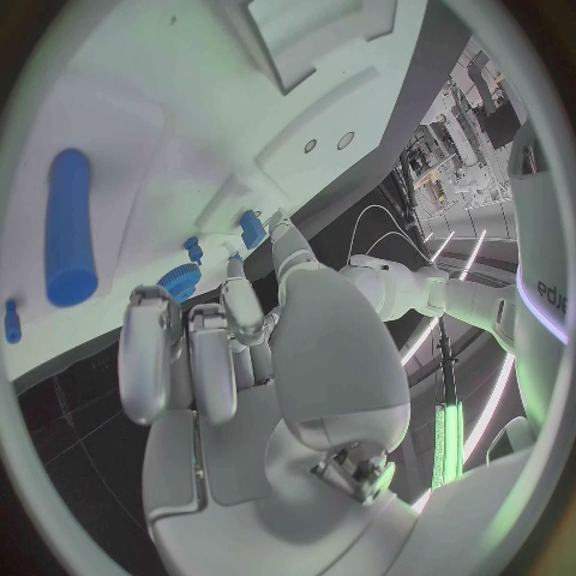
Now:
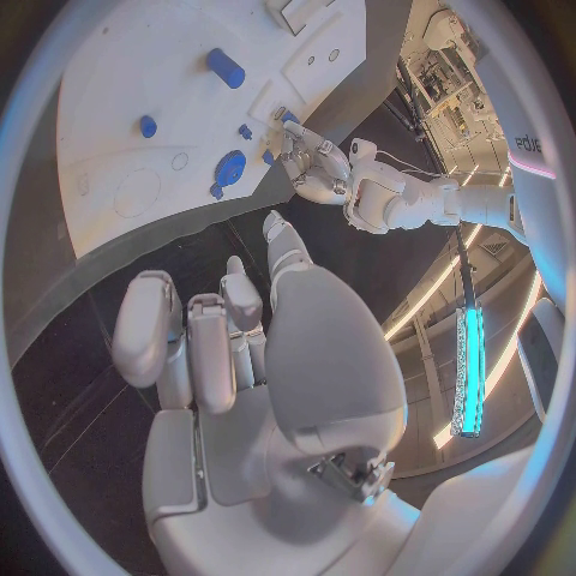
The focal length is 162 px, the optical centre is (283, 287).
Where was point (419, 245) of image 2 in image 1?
[396, 324]
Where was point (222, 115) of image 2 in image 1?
[147, 236]
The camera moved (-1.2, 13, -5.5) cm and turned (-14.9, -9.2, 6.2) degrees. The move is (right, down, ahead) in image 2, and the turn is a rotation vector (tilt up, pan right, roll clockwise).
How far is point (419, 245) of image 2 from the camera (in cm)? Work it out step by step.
Same point in image 1: (396, 324)
Lens distortion: too large to triangulate
Depth by eye ≈ 101.3 cm
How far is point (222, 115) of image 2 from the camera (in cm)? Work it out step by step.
Same point in image 1: (147, 236)
Lens distortion: too large to triangulate
Depth by eye ≈ 15.3 cm
